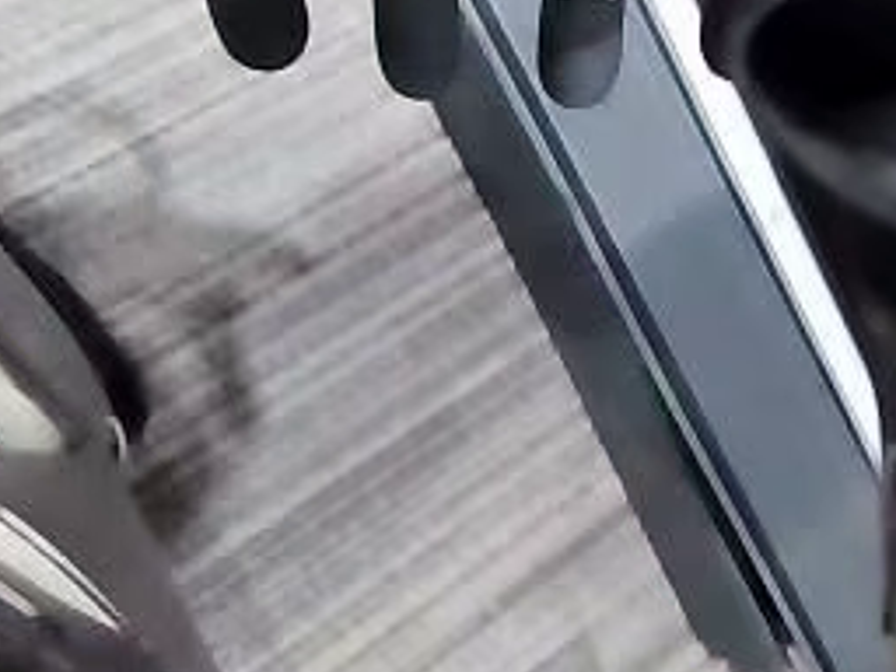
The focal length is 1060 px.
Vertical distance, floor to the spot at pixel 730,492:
0.143 metres.
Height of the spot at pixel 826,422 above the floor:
0.145 metres.
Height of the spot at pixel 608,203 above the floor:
0.139 metres.
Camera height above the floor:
0.608 metres.
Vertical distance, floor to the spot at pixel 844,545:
0.147 metres.
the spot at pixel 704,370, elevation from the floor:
0.142 metres.
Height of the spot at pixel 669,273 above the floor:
0.140 metres.
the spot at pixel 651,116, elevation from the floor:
0.139 metres.
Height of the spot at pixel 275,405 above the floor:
0.000 metres.
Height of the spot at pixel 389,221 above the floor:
0.000 metres.
